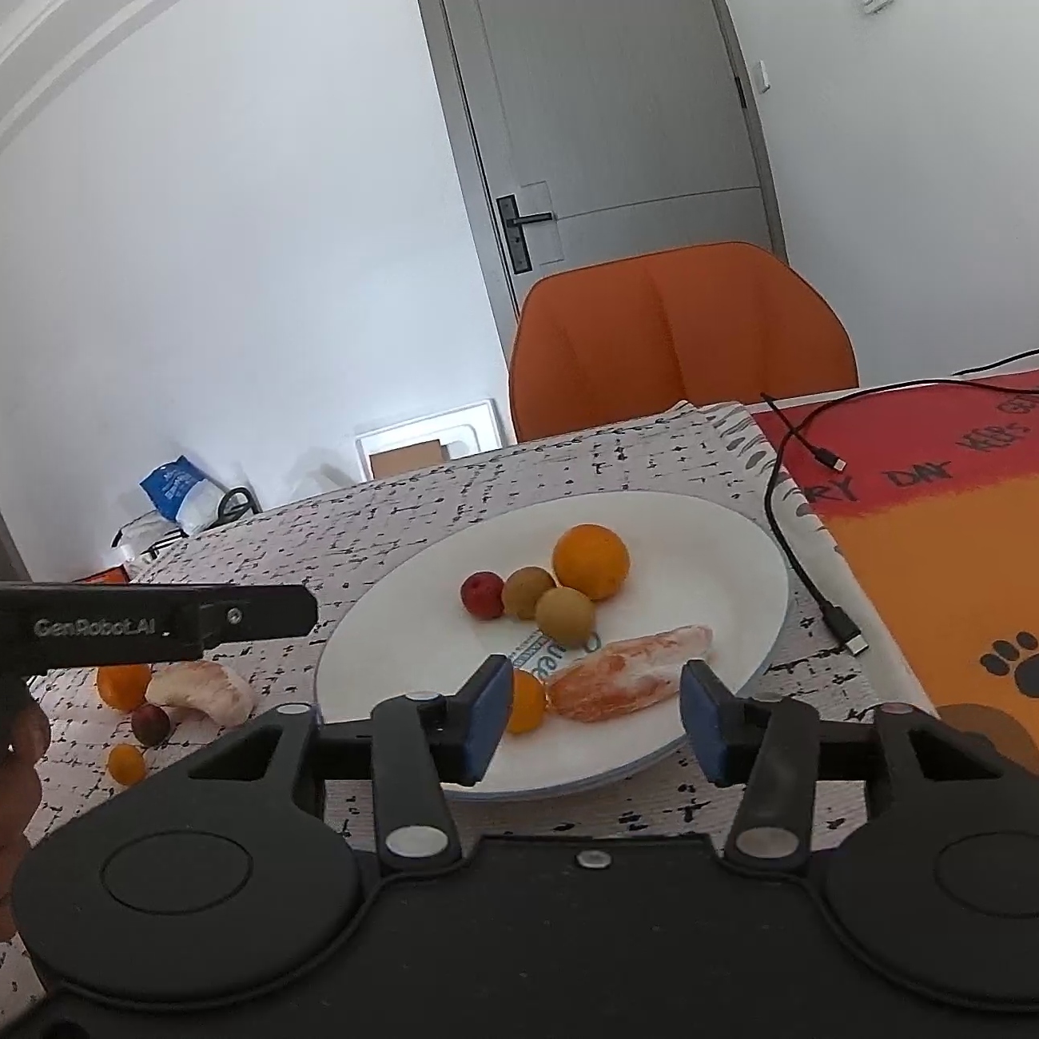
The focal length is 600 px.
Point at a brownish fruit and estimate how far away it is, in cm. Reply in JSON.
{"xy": [526, 586], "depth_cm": 28.9}
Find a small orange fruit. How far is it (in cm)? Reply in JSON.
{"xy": [592, 560], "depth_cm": 28.3}
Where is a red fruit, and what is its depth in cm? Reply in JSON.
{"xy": [481, 590], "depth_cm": 29.7}
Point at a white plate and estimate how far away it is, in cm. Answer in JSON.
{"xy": [703, 564], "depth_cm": 27.7}
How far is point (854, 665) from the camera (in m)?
0.22
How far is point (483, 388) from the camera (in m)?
1.76
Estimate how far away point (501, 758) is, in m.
0.21
